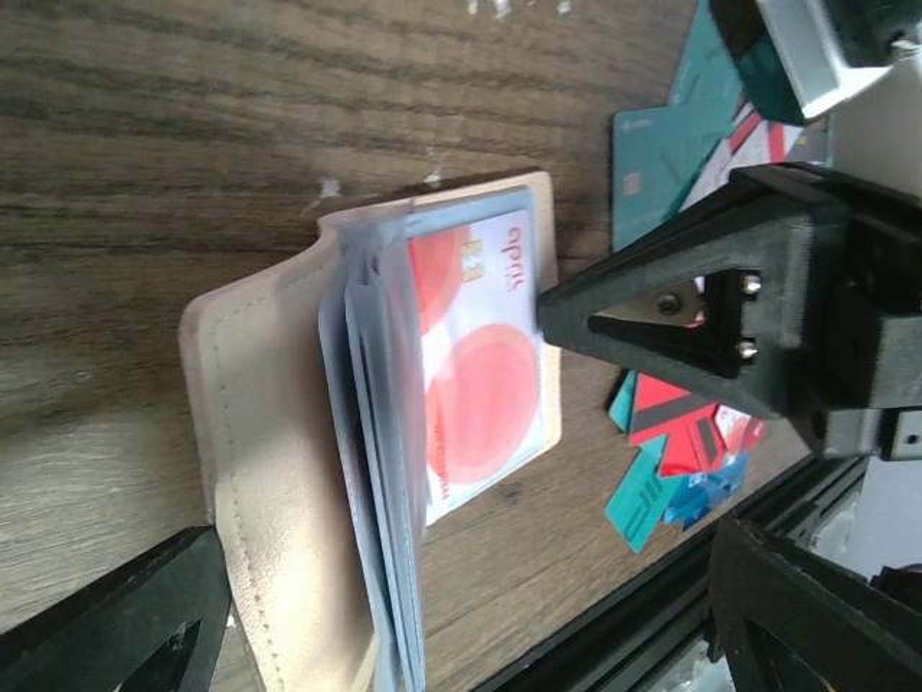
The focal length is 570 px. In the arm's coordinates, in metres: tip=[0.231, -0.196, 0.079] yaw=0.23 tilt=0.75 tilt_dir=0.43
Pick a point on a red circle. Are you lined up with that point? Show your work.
Red circle: at (481, 397)
Where the gripper would land if lowered straight down: (388, 499)
Error right in the picture ≈ 0.062 m
Error up in the picture ≈ -0.006 m, ignoring height (the point only appears above the landing spot because of the viewpoint)
Picture right, in the arm's axes = (cos(yaw), sin(yaw)) = (cos(0.23), sin(0.23)) = (0.974, 0.228)
Picture up, in the arm's axes = (-sin(yaw), cos(yaw)) = (-0.228, 0.974)
Move = error right × picture right + error up × picture up = 0.062 × (0.974, 0.228) + (-0.006) × (-0.228, 0.974) = (0.062, 0.008) m
Target = tip + move = (0.231, -0.196) + (0.062, 0.008) = (0.293, -0.188) m
Distance to move = √(0.062² + 0.008²) = 0.063 m
Lined up (within 0.02 m)? 0.063 ≥ 0.02, so no
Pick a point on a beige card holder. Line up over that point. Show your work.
Beige card holder: at (277, 503)
Where the gripper would land if lowered straight down: (388, 499)
Error right in the picture ≈ -0.019 m
Error up in the picture ≈ 0.005 m
Picture right, in the arm's axes = (cos(yaw), sin(yaw)) = (cos(0.23), sin(0.23)) = (0.974, 0.228)
Picture up, in the arm's axes = (-sin(yaw), cos(yaw)) = (-0.228, 0.974)
Move = error right × picture right + error up × picture up = -0.019 × (0.974, 0.228) + 0.005 × (-0.228, 0.974) = (-0.020, 0.001) m
Target = tip + move = (0.231, -0.196) + (-0.020, 0.001) = (0.211, -0.195) m
Distance to move = √((-0.020)² + 0.001²) = 0.02002 m
Lined up before the move (within 0.02 m)? 0.02002 ≥ 0.02, so no
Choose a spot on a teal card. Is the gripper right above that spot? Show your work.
Teal card: at (638, 503)
Where the gripper would land if lowered straight down: (388, 499)
Error right in the picture ≈ 0.182 m
Error up in the picture ≈ -0.100 m
Picture right, in the arm's axes = (cos(yaw), sin(yaw)) = (cos(0.23), sin(0.23)) = (0.974, 0.228)
Picture up, in the arm's axes = (-sin(yaw), cos(yaw)) = (-0.228, 0.974)
Move = error right × picture right + error up × picture up = 0.182 × (0.974, 0.228) + (-0.100) × (-0.228, 0.974) = (0.200, -0.056) m
Target = tip + move = (0.231, -0.196) + (0.200, -0.056) = (0.431, -0.252) m
Distance to move = √(0.200² + (-0.056)²) = 0.208 m
Lined up (within 0.02 m)? 0.208 ≥ 0.02, so no
